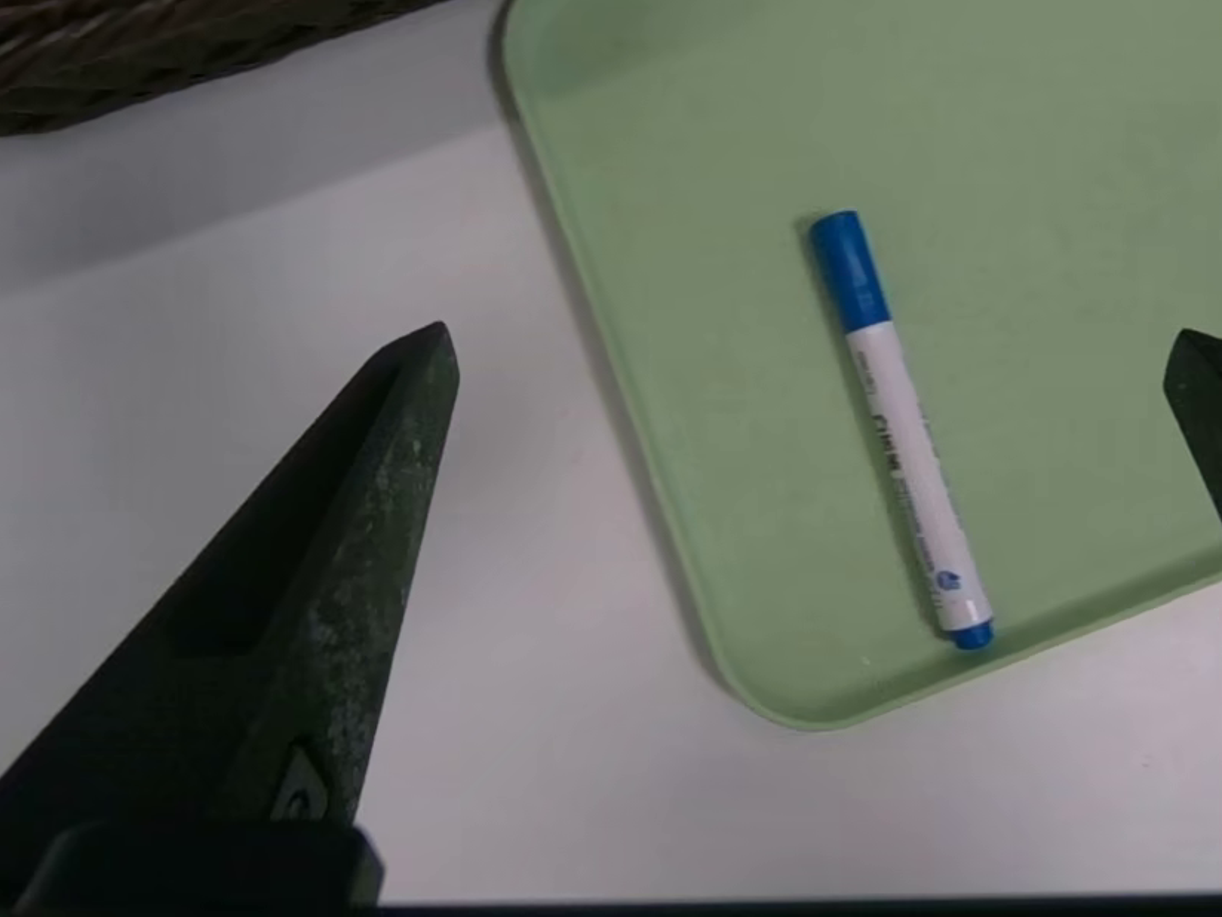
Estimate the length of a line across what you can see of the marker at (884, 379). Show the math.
Physical span ≈ 14.5 cm
Edge pixels: (829, 216), (975, 650)
Apparent span = √((975 − 829)² + (650 − 216)²) = 458 px
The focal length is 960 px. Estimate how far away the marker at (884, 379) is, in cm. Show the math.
Depth = focal length × physical span / apparent span = 960 × 14.5 / 458 = 30.4 cm
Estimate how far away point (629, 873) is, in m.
0.306
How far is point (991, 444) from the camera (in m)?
0.318
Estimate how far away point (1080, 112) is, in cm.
32.9
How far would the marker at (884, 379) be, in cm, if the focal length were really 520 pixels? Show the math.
Depth = focal length × physical span / apparent span = 520 × 14.5 / 458 = 16.5 cm
